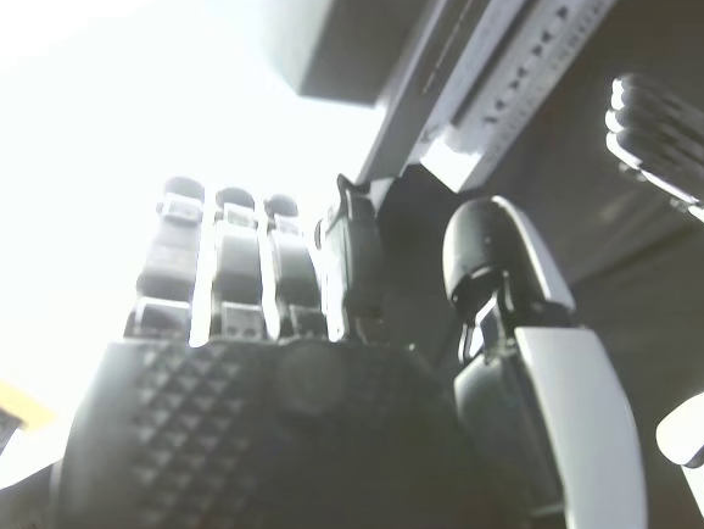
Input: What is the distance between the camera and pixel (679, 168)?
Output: 32.5 cm
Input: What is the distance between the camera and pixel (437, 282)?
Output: 116.3 cm
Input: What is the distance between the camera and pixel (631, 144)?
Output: 32.4 cm
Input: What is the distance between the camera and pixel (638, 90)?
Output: 33.6 cm
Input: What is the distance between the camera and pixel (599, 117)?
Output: 85.1 cm
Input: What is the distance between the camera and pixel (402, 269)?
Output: 116.6 cm
